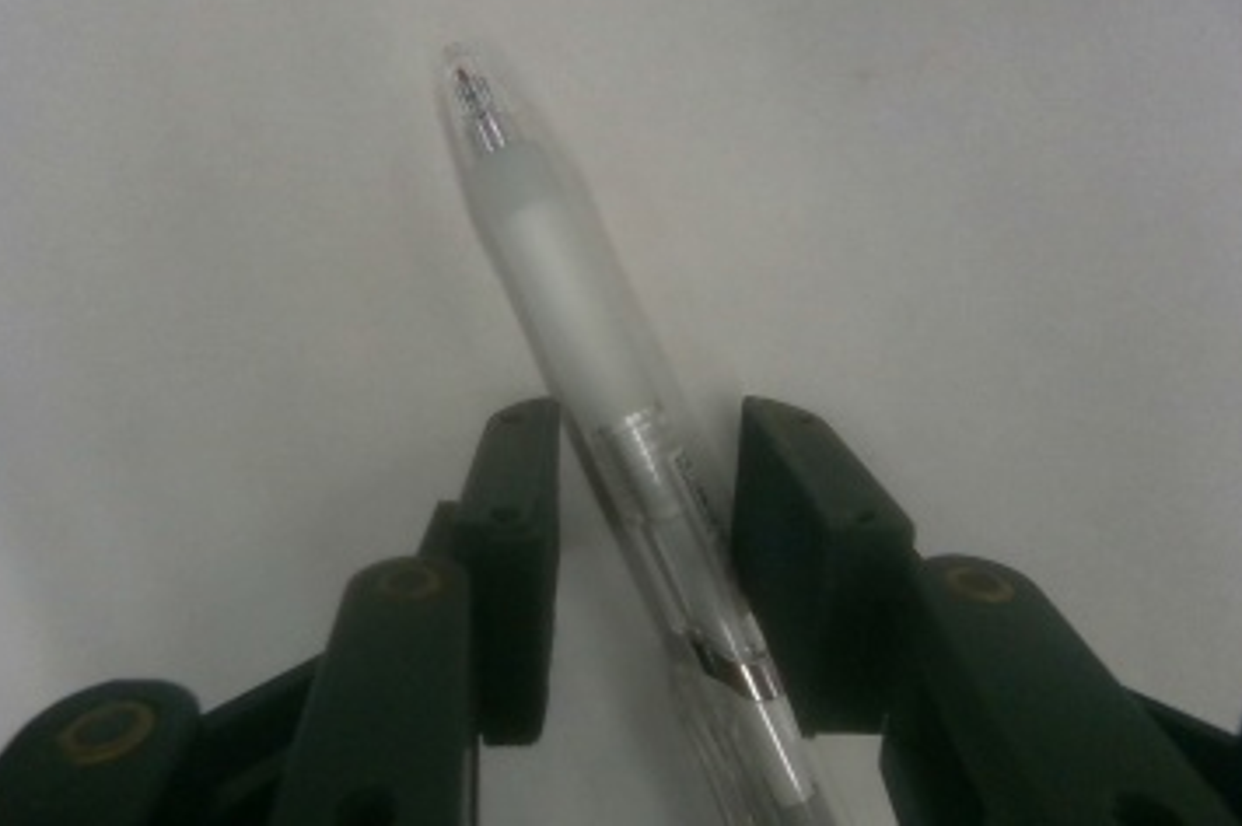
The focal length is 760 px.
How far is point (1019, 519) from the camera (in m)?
0.116
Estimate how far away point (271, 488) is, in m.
0.113
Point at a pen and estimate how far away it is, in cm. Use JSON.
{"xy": [540, 236], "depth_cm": 11.0}
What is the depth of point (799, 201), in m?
0.113
